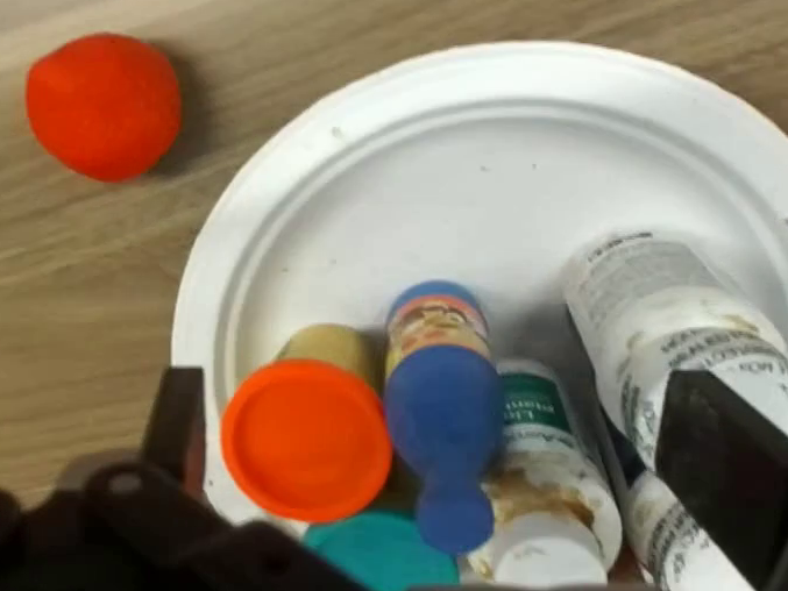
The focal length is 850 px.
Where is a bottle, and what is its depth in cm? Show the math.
Position in the image: (444, 399)
Opposite edges: (387, 418), (501, 418)
Apparent size = 501 − 387 = 114 px
Real size ≈ 2.9 cm
Depth = focal length × real size ÷ apparent size = 850 × 2.9 ÷ 114 = 21.6 cm
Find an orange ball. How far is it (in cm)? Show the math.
Position in the image: (103, 102)
Opposite edges: (33, 131), (177, 83)
Apparent size = √((177 − 33)² + (131 − 83)²) = 152 px
Real size ≈ 4.3 cm
Depth = focal length × real size ÷ apparent size = 850 × 4.3 ÷ 152 = 24.0 cm
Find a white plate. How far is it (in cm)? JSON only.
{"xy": [506, 149], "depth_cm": 26.3}
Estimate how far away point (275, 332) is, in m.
0.298
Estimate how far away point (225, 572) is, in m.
0.090
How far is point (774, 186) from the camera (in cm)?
24.1
